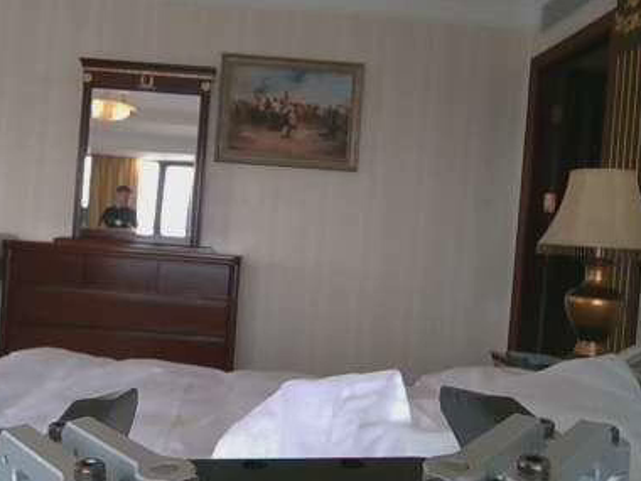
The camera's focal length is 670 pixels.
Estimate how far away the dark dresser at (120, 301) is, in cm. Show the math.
Actual size ≈ 110.4 cm
Opposite edges: (4, 293), (234, 309)
Size in pixels = √((234 - 4)² + (309 - 293)²) = 231 px
Depth = focal length × actual size / size in pixels = 670 × 110.4 / 231 = 320.2 cm
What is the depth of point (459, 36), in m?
3.702
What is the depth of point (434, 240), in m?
3.711
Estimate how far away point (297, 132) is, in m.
3.673
